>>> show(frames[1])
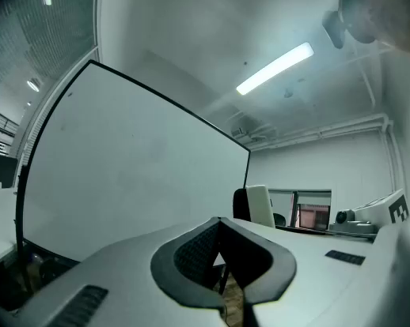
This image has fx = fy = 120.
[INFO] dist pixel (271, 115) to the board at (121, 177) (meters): 2.57
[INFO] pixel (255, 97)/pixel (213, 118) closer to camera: pixel (255, 97)
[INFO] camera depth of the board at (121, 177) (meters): 0.46
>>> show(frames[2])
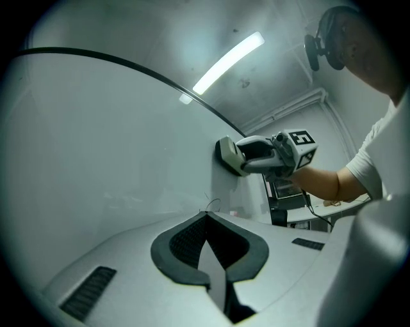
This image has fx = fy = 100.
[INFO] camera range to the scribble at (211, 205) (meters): 0.14
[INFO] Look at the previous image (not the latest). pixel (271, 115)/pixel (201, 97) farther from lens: pixel (201, 97)
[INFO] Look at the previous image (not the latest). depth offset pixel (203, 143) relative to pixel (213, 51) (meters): -1.05
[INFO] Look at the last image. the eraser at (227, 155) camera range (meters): 0.18
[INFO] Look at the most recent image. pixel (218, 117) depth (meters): 0.28
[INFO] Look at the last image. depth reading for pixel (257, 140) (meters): 0.23
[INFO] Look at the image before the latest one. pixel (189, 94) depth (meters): 2.59
